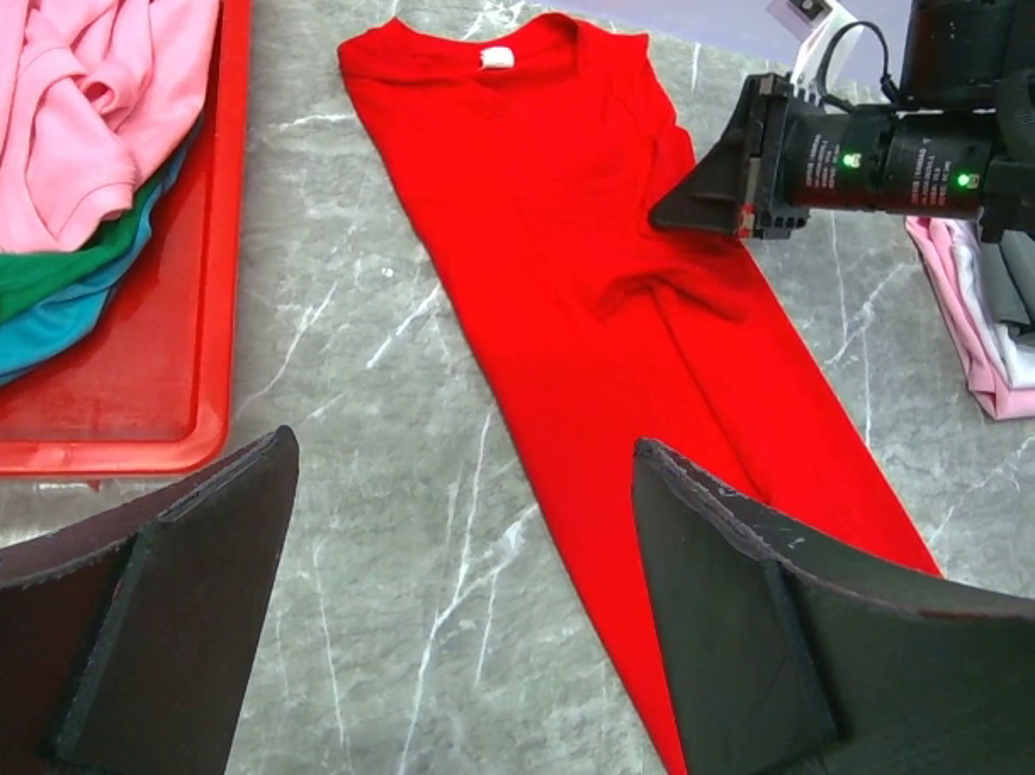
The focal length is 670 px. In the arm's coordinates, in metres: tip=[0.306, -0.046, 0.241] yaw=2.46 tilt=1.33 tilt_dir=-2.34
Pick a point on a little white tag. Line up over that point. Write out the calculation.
Little white tag: pixel (493, 56)
Where the gripper would land: (334, 578)
Gap right in the image ≈ 0.073 m
Gap up in the image ≈ 0.378 m
Image right, in the arm's axes = (cos(yaw), sin(yaw)) = (cos(2.46), sin(2.46)) = (-0.777, 0.630)
Image up, in the arm's axes = (-sin(yaw), cos(yaw)) = (-0.630, -0.777)
Move = gap right * image right + gap up * image up = 0.073 * (-0.777, 0.630) + 0.378 * (-0.630, -0.777) = (-0.295, -0.248) m
New position = tip + move = (0.306, -0.046) + (-0.295, -0.248) = (0.011, -0.294) m
Length of the move = sqrt((-0.295)^2 + (-0.248)^2) = 0.385 m
Lined up before the move (within 0.02 m)? 0.385 >= 0.02, so no
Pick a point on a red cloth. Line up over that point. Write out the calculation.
Red cloth: pixel (614, 332)
Where the gripper would land: (334, 578)
Gap right in the image ≈ 0.168 m
Gap up in the image ≈ 0.170 m
Image right, in the arm's axes = (cos(yaw), sin(yaw)) = (cos(2.46), sin(2.46)) = (-0.777, 0.630)
Image up, in the arm's axes = (-sin(yaw), cos(yaw)) = (-0.630, -0.777)
Move = gap right * image right + gap up * image up = 0.168 * (-0.777, 0.630) + 0.170 * (-0.630, -0.777) = (-0.238, -0.026) m
New position = tip + move = (0.306, -0.046) + (-0.238, -0.026) = (0.068, -0.072) m
Length of the move = sqrt((-0.238)^2 + (-0.026)^2) = 0.239 m
Lined up before the move (within 0.02 m)? 0.239 >= 0.02, so no
